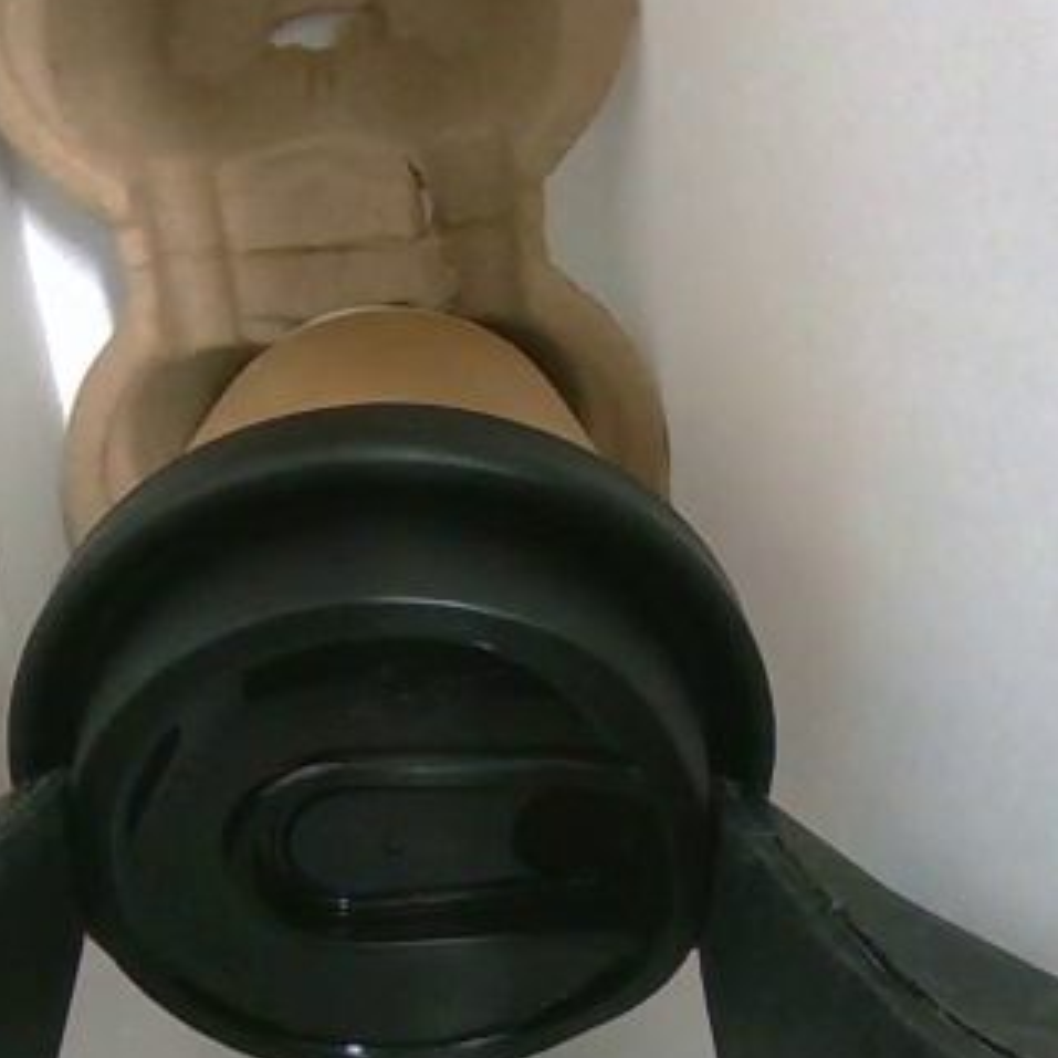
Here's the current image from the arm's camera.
[INFO] the black lid located at (389, 688) real width (meters): 0.08
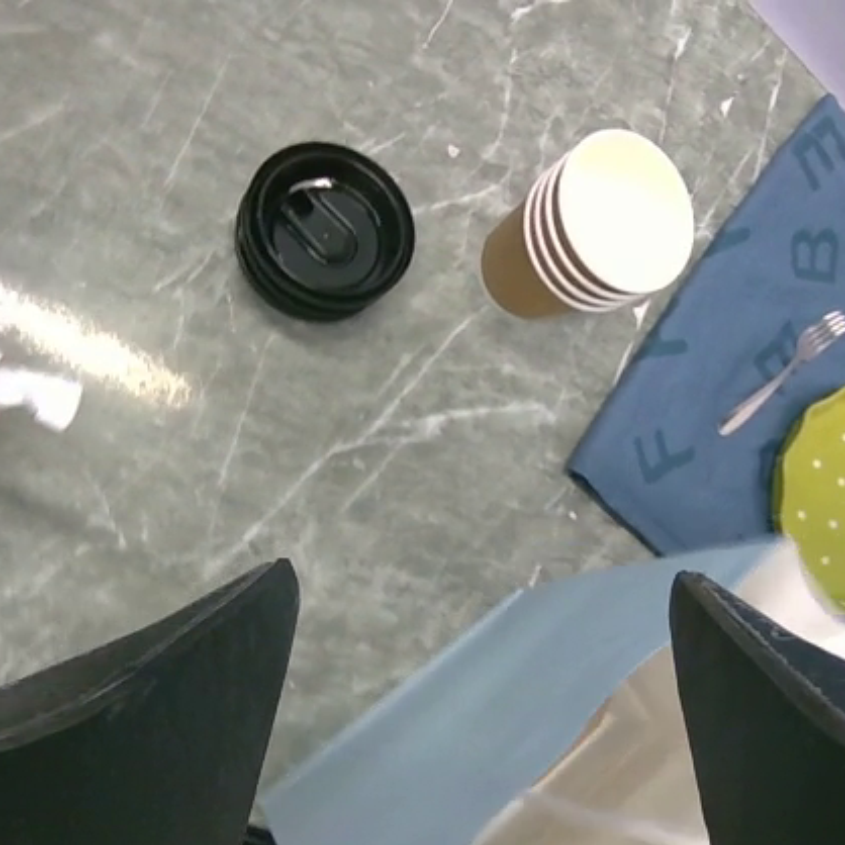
[INFO] the round black lid located at (324, 217) real width (meters): 0.09
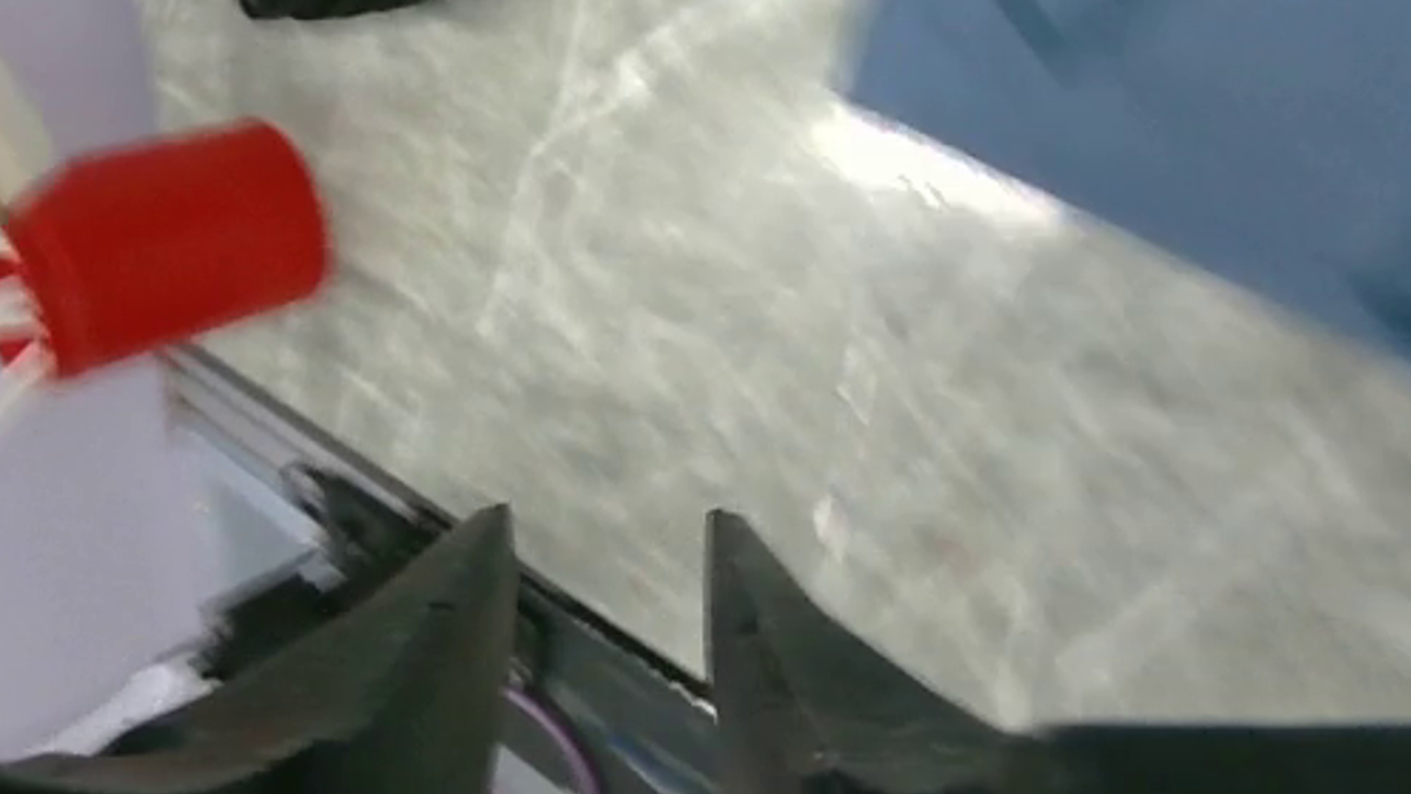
[INFO] the red cup located at (157, 243) real width (meters): 0.10
